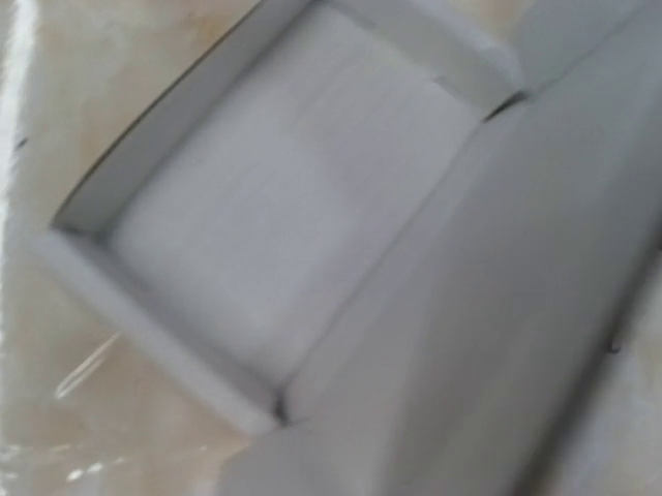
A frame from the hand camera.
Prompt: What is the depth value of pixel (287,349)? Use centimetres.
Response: 16.4 centimetres

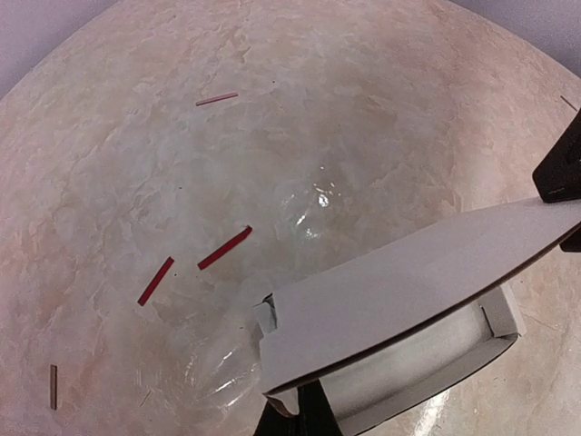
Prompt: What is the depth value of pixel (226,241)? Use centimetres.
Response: 19.6 centimetres

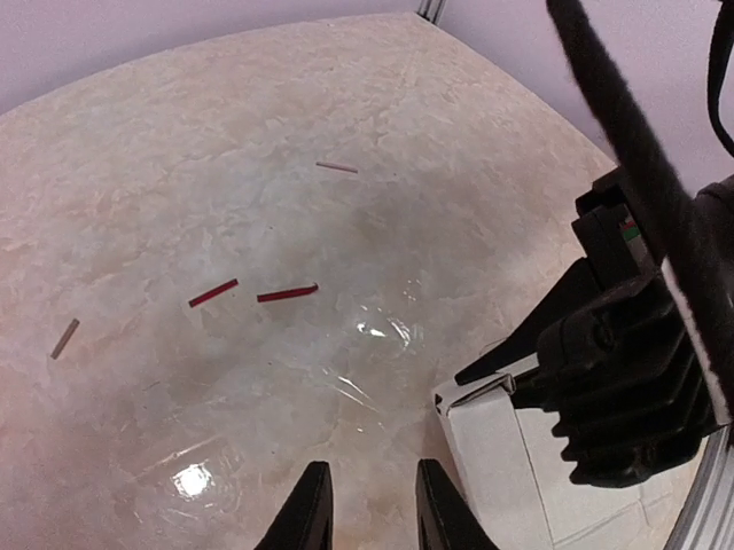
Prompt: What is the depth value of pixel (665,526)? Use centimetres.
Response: 21.9 centimetres

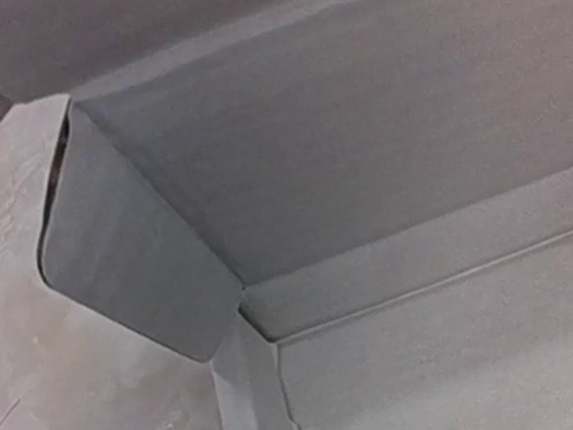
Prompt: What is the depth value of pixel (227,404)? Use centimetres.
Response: 11.4 centimetres

